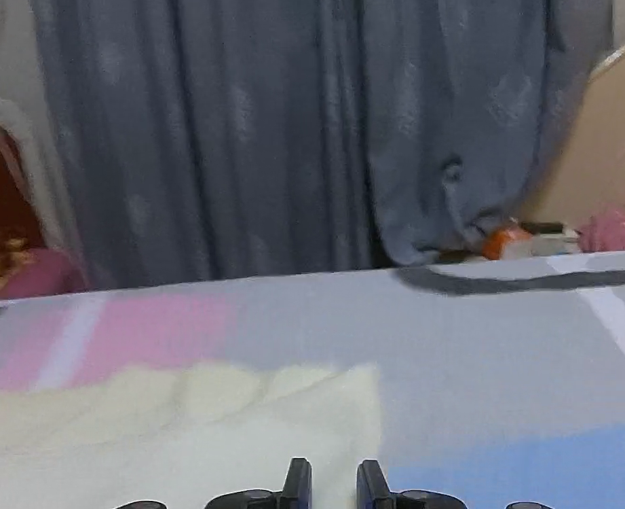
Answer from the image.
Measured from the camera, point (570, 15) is 0.868 m away.
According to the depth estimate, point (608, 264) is 0.297 m from the camera.
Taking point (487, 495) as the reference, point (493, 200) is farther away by 0.866 m.
